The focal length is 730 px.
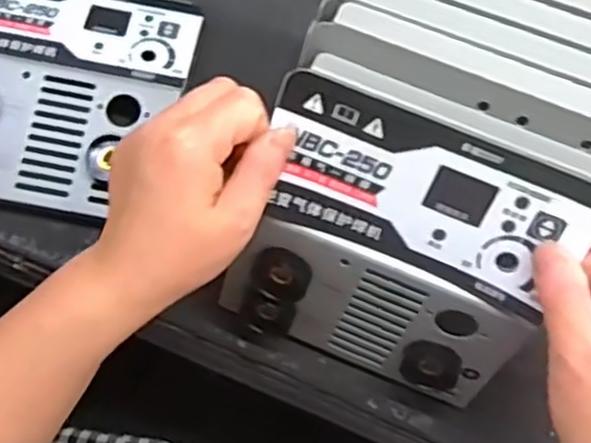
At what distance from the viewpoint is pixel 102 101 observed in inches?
18.04

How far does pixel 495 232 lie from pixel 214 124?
0.139 metres

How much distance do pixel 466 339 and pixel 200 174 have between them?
0.168 m

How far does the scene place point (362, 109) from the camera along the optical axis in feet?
1.091

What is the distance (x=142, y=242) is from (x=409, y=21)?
155mm

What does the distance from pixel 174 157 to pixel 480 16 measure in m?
0.154

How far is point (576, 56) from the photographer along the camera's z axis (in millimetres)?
334

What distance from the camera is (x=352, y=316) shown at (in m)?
0.404

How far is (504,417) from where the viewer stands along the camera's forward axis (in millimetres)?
422

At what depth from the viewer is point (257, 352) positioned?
1.434 ft

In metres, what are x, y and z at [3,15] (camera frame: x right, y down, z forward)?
(-0.194, -0.136, 0.482)

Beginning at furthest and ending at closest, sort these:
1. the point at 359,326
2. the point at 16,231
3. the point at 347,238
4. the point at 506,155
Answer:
the point at 16,231 → the point at 359,326 → the point at 347,238 → the point at 506,155

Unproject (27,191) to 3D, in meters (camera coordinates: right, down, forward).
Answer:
(-0.165, -0.018, 0.443)

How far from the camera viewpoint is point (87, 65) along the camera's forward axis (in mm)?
470

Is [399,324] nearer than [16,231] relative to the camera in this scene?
Yes

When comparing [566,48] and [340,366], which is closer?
[566,48]

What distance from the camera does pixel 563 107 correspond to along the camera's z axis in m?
0.325

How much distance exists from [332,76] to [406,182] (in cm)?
6.0

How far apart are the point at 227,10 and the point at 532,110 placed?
0.908ft

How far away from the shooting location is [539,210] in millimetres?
335

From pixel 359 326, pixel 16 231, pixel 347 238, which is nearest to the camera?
pixel 347 238

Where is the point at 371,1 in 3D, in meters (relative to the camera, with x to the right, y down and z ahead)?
(0.034, -0.098, 0.333)

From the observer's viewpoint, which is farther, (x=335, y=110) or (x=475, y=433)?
(x=475, y=433)
